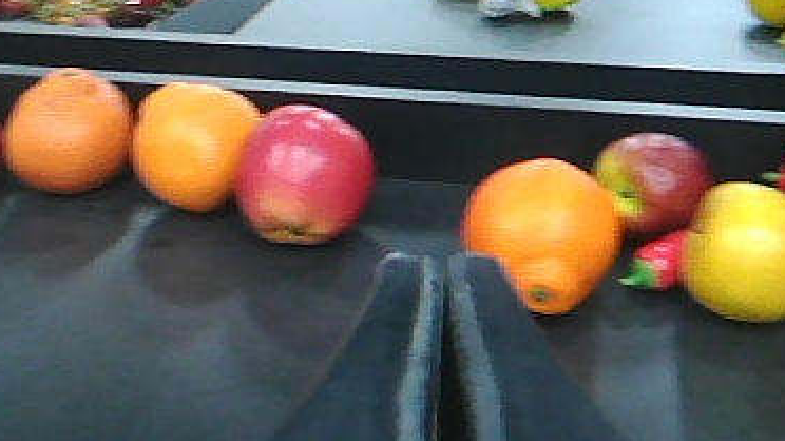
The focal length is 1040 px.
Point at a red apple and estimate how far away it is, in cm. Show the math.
Location: (304, 169)
Edges: (287, 241), (324, 109)
Apparent size = √((324 - 287)² + (241 - 109)²) = 137 px
Real size ≈ 9.3 cm
Distance = focal length × real size / apparent size = 1040 × 9.3 / 137 = 70.6 cm
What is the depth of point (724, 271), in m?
0.604
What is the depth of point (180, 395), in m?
0.578
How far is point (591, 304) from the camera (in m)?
0.658
